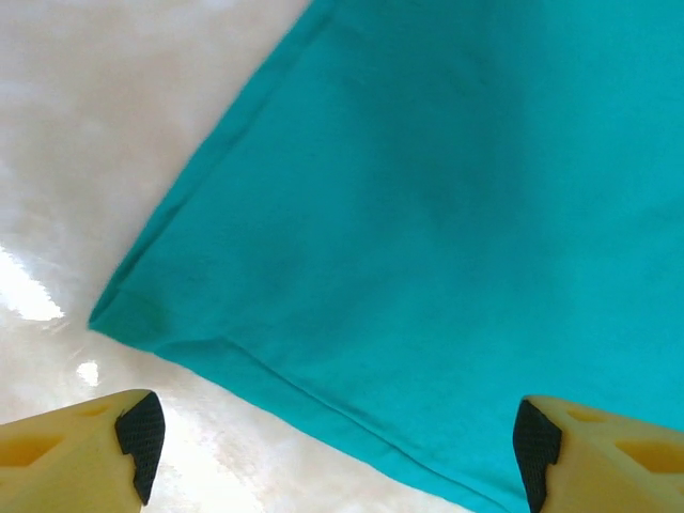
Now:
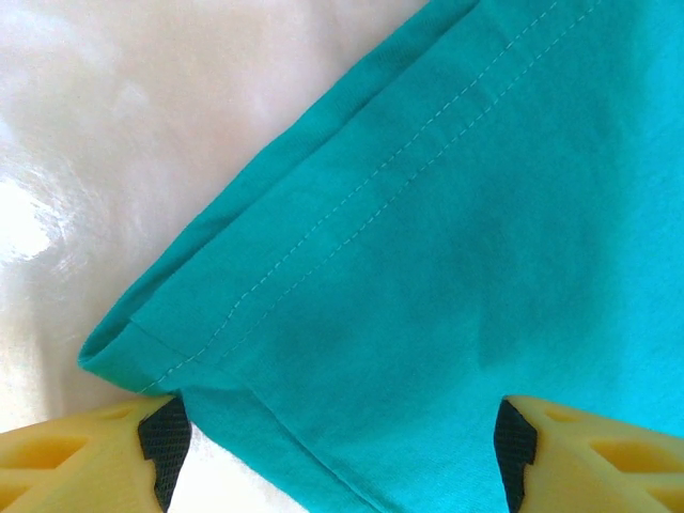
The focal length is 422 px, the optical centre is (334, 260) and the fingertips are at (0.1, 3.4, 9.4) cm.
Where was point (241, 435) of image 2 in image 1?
[222, 371]
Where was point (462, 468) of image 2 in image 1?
[409, 374]
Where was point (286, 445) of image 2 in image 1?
[259, 372]
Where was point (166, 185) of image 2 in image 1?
[128, 188]
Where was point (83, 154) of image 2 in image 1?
[64, 177]
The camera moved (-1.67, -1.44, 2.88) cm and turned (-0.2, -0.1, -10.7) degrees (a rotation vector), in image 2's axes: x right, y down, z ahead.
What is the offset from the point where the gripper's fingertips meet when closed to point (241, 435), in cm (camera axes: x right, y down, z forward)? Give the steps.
Match in image 1: (222, 371)
Lens distortion: small
Without the rotation = (222, 371) rotated by (0.2, 0.1, 10.7) degrees = (204, 347)
Parallax in y = 347 − 435 = -88 px
Pixels from centre = 347 − 260 = 87 px
Depth = (focal length × move down − pixels from centre × move ahead) / parallax = (422 × (-1.44) − 87 × 2.88) / (-88) = (-607.68 − 250.56) / (-88) = -858.24 / (-88) = 9.8 cm
Right of the camera = (x − centre x) × depth / focal length = (241 − 334) × 9.8 / 422 = -2.2 cm
Down from the camera = (y − centre y) × depth / focal length = (435 − 260) × 9.8 / 422 = 4.1 cm
Offset = (right, down, depth) − fingertips = (-2.2, 4.1, 9.8) − (0.1, 3.4, 9.4) = (-2.3, 0.7, 0.4) cm
If I closed now, would that point be between the fingertips? maybe
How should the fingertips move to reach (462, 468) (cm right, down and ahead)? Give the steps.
Match in image 1: (409, 374)
Lens distortion: small
Without the rotation = (409, 374) rotated by (0.2, 0.1, 10.7) degrees = (387, 384)
Parallax in y = 384 − 468 = -84 px
Pixels from centre = 384 − 260 = 124 px
Depth = (focal length × move down − pixels from centre × move ahead) / parallax = (422 × (-1.44) − 124 × 2.88) / (-84) = (-607.68 − 357.12) / (-84) = -964.8 / (-84) = 11.5 cm
Right of the camera = (x − centre x) × depth / focal length = (462 − 334) × 11.5 / 422 = 3.5 cm
Down from the camera = (y − centre y) × depth / focal length = (468 − 260) × 11.5 / 422 = 5.7 cm
Offset = (right, down, depth) − fingertips = (3.5, 5.7, 11.5) − (0.1, 3.4, 9.4) = (3.4, 2.3, 2.1) cm
If I closed now, would that point be between the fingertips? no
